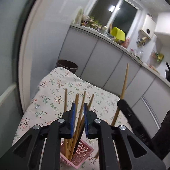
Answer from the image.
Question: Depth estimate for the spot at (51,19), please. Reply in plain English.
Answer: The estimated depth of the spot at (51,19) from the camera is 0.364 m.

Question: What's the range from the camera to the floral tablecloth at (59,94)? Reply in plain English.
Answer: Relative to the camera, the floral tablecloth at (59,94) sits at a depth of 0.419 m.

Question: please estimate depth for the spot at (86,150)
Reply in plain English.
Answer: The distance between the lens and the spot at (86,150) is 0.171 m.

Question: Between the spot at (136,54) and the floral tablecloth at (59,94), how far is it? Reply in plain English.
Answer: Measured in 3D, the distance from the floral tablecloth at (59,94) to the spot at (136,54) is 1.531 m.

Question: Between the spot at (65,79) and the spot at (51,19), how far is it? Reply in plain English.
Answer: The straight-line distance between the spot at (51,19) and the spot at (65,79) is 0.437 m.

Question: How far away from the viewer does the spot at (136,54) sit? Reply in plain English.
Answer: The camera sees the spot at (136,54) at a depth of 1.246 m.

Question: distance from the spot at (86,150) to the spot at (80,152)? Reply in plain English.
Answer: The distance separating the spot at (86,150) and the spot at (80,152) is roughly 0.023 m.

